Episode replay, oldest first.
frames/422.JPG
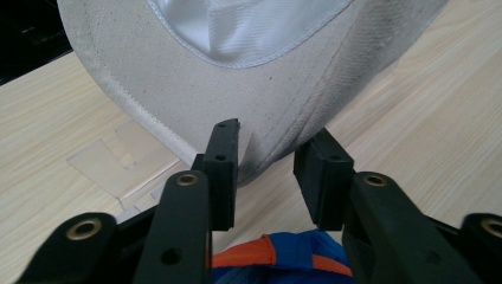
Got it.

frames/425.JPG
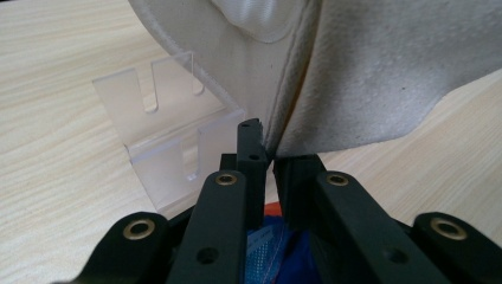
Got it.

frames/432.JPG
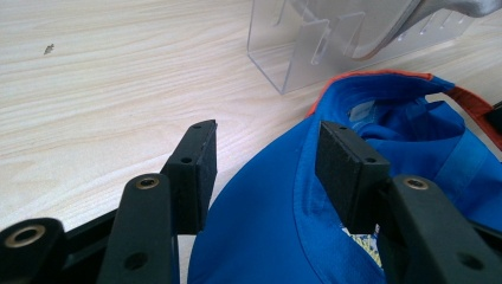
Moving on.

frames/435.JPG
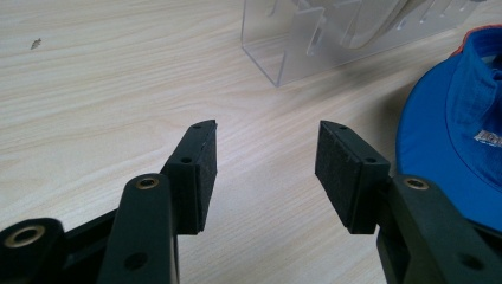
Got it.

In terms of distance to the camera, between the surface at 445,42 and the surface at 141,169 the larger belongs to the surface at 445,42.
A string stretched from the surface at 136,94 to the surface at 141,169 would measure 3 in.
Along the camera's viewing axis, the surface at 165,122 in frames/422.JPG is 7 in out.
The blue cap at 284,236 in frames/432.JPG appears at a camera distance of 5 in.
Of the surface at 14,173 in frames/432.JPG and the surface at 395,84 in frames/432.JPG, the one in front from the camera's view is the surface at 14,173 in frames/432.JPG.
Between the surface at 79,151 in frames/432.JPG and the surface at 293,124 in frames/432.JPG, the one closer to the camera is the surface at 79,151 in frames/432.JPG.
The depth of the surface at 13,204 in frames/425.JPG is 7 in.
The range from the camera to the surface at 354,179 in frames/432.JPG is 3 in.
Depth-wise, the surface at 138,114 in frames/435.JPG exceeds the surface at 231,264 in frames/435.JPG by 2 in.
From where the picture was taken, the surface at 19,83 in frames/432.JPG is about 8 in away.
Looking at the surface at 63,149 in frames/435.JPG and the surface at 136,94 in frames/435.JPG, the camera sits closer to the surface at 63,149 in frames/435.JPG.
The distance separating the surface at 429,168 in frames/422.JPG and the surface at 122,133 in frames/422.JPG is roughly 10 in.
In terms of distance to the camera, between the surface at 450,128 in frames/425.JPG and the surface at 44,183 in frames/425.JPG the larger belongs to the surface at 450,128 in frames/425.JPG.
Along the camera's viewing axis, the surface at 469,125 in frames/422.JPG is 9 in out.
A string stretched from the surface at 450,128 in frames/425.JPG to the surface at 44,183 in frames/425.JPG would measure 14 in.
